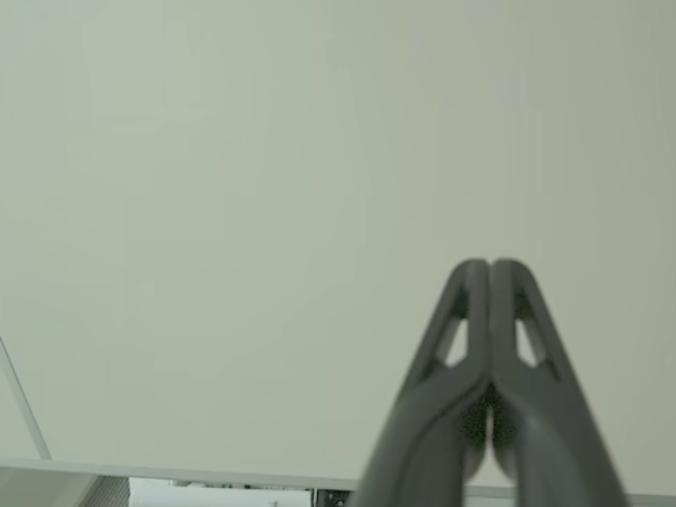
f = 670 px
- Which of these is closer to the viewer: the point at column 219, row 212 or the point at column 653, row 84?
- the point at column 653, row 84
- Would you say the point at column 60, row 64 or the point at column 125, row 307 is farther from the camera?
- the point at column 125, row 307
- Which one's further back, the point at column 101, row 133 or the point at column 498, row 82?
- the point at column 101, row 133
- Guess how far the point at column 656, row 154 is from the lens.
- about 26.4 inches
